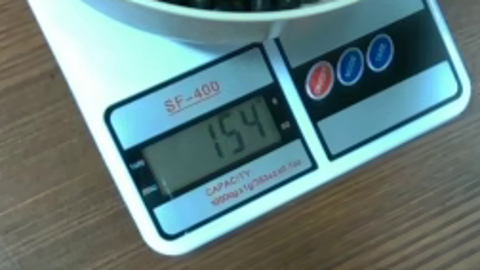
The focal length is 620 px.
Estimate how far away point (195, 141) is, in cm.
23.8
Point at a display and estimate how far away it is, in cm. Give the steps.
Position in the image: (235, 134)
Endpoints: (153, 173), (271, 116)
Size in pixels = √((271 − 153)² + (173 − 116)²) = 131 px
True size ≈ 5.1 cm
Distance = focal length × true size / size in pixels = 620 × 5.1 / 131 = 24.1 cm
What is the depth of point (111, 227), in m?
0.25
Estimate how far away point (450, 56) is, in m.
0.26
